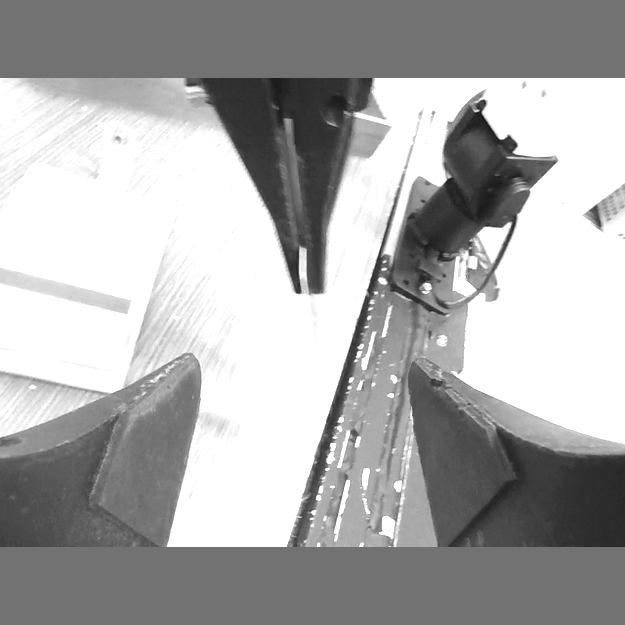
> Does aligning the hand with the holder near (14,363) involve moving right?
no
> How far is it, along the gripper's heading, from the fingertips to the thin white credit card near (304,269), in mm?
42
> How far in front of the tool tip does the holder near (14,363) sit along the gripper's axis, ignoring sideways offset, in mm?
47
